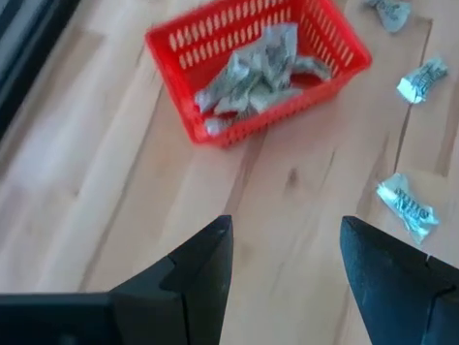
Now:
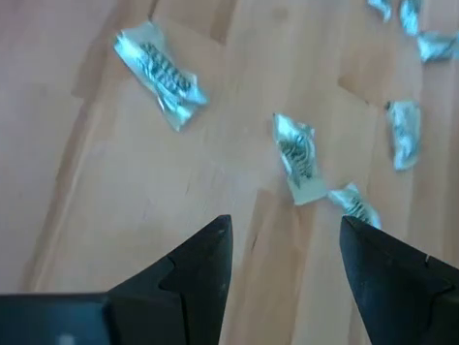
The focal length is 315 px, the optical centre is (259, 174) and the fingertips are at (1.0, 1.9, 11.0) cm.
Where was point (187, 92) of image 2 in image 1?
[426, 219]
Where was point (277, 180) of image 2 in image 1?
out of view
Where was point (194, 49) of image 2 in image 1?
[426, 185]
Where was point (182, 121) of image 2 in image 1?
[422, 237]
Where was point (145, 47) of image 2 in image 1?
[397, 192]
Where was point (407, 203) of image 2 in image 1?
out of view
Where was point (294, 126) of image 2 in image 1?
out of view
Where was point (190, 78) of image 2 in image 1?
[427, 210]
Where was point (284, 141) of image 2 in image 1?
out of view
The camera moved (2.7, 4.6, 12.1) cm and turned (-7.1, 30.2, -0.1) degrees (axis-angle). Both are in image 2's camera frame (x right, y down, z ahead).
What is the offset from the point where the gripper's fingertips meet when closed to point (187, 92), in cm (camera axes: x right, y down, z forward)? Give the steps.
Same point in image 1: (426, 219)
Lens distortion: small
With the camera's turn undone = (426, 219) rotated by (7.1, -30.2, 0.1) degrees = (246, 176)
Parallax in y = 176 - 92 = 84 px
Pixels from centre = 176 - 174 = 2 px
Depth = (focal length × move down - pixels from centre × move ahead) / parallax = (315 × 4.6 - 2 × 12.1) / 84 = (1449 - 24.2) / 84 = 1424.8 / 84 = 17.0 cm
Right of the camera = (x - centre x) × depth / focal length = (187 - 259) × 17.0 / 315 = -3.9 cm
Down from the camera = (y - centre y) × depth / focal length = (92 - 174) × 17.0 / 315 = -4.4 cm
Offset = (right, down, depth) - fingertips = (-3.9, -4.4, 17.0) - (1.0, 1.9, 11.0) = (-4.9, -6.3, 6.0) cm
Between the fingers? no
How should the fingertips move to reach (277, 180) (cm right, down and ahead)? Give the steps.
Same point in image 1: out of view, so can't triangulate
Estimated depth ≈ 19.8 cm
Right of the camera = (x - centre x) × depth / focal length = (277 - 259) × 19.8 / 315 = 1.1 cm
Down from the camera = (y - centre y) × depth / focal length = (180 - 174) × 19.8 / 315 = 0.4 cm
Offset = (right, down, depth) - fingertips = (1.1, 0.4, 19.8) - (1.0, 1.9, 11.0) = (0.1, -1.5, 8.8) cm
Between the fingers? no
